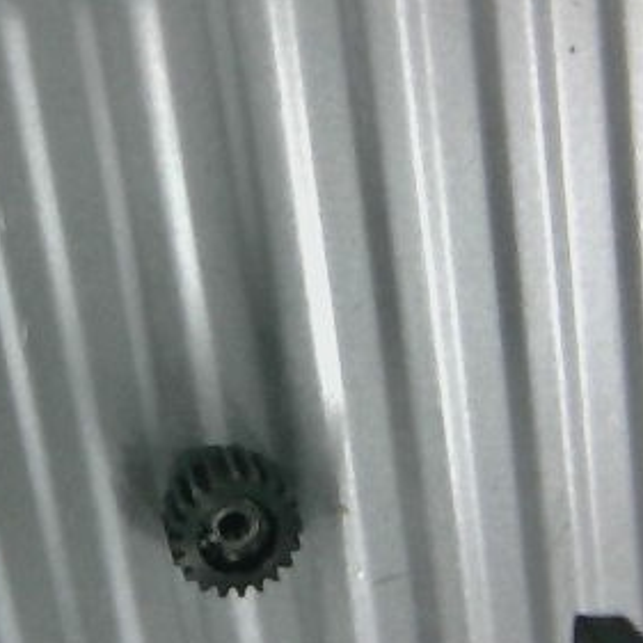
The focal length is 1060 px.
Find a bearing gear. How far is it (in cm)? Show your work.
Position in the image: (232, 522)
Opposite edges: (232, 447), (232, 589)
Apparent size = 589 - 447 = 142 px
Physical size: about 2.2 cm
Distance = focal length * physical size / apparent size = 1060 * 2.2 / 142 = 16.4 cm
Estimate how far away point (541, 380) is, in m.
0.179
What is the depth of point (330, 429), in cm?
17.8
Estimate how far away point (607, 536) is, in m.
0.186
